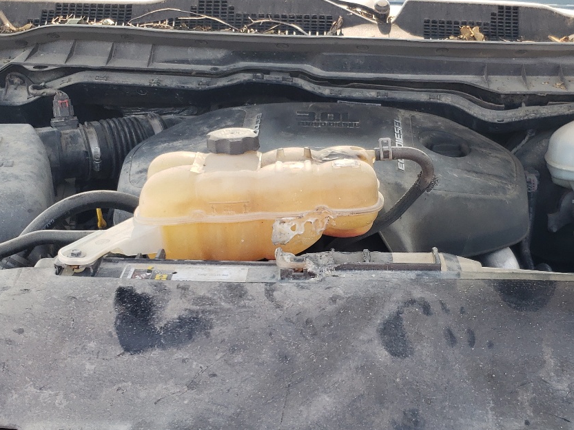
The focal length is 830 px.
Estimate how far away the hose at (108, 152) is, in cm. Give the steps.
Opposite edges: (41, 139), (181, 119)
Actual size ~ 24.0 cm
Size in the image = sqrt((181 - 41)**2 + (139 - 119)**2) = 141 px
Depth = focal length * actual size / size in the image = 830 * 24.0 / 141 = 141.3 cm
